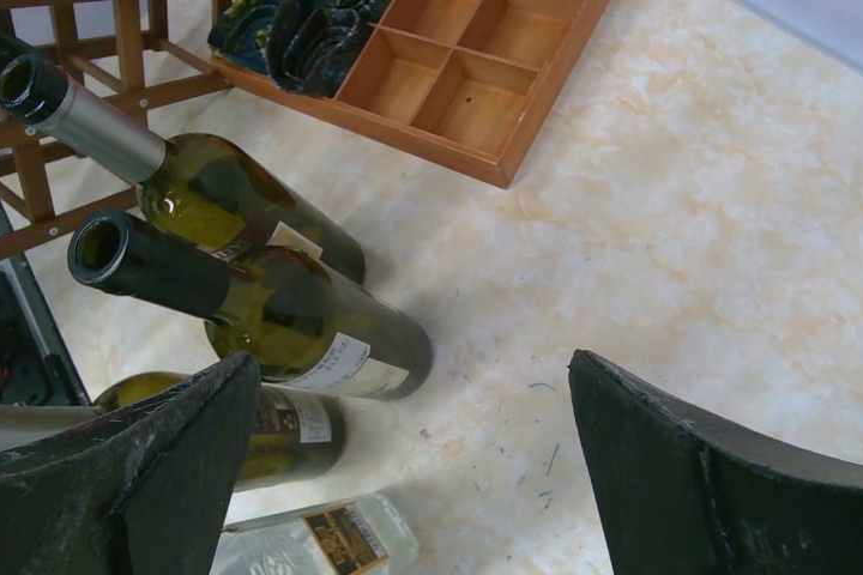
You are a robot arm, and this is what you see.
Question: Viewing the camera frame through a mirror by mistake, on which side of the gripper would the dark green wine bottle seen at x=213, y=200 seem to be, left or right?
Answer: right

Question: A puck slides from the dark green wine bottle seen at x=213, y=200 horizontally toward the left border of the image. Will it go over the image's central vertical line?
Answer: no

